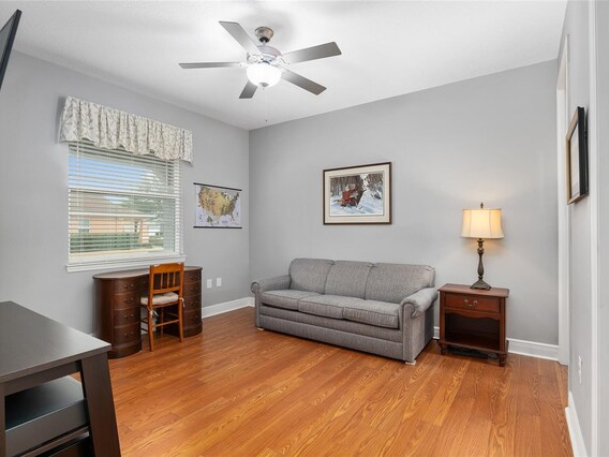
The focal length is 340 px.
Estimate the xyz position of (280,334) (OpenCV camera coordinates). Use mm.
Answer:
(-276, 1220, 3911)

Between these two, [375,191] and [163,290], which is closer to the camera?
[163,290]

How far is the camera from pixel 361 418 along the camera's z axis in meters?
2.17

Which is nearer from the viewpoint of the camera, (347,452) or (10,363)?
(10,363)

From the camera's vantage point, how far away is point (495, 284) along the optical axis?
3.35 meters

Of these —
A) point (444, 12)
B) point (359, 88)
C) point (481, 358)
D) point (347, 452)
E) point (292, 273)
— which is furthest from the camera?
point (292, 273)

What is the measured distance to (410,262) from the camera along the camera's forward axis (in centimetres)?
389

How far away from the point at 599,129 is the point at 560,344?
259cm

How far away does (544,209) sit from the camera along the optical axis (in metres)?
3.13

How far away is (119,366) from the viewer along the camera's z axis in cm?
302

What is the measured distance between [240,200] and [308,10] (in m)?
3.16

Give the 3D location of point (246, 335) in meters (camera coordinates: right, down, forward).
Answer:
(-0.67, 1.22, 3.88)

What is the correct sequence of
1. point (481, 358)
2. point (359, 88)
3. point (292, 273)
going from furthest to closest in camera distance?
1. point (292, 273)
2. point (359, 88)
3. point (481, 358)

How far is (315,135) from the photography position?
15.3ft

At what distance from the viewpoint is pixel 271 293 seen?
157 inches

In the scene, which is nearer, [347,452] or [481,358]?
[347,452]

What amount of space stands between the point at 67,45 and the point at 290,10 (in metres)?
1.99

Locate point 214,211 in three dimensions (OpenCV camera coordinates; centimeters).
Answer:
(-126, -23, 477)

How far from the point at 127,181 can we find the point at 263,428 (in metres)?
3.04

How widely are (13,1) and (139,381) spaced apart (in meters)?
2.90

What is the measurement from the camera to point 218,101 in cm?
414

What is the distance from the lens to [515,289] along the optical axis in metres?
3.28

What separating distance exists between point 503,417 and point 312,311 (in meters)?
1.89
